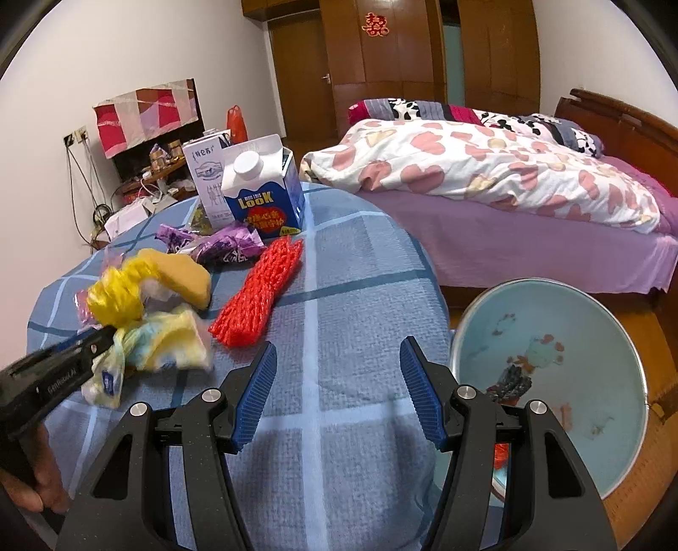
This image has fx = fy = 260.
the spot at pixel (261,68) rearward offset from the spot at pixel (267,457) - 2537 millimetres.
the spot at pixel (312,53) / the spot at pixel (446,176) distance - 3533 millimetres.
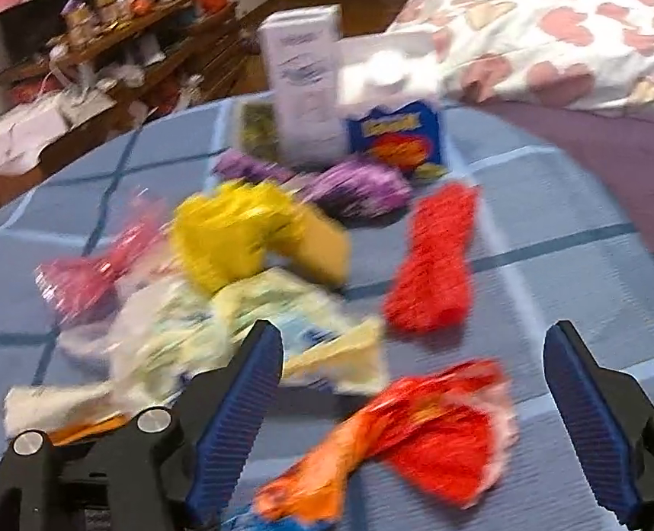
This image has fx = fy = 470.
the spot at pixel (353,81) rearward offset from the spot at pixel (270,449) - 94 millimetres.
the spot at pixel (616,254) / the spot at pixel (449,327) distance - 120 millimetres.
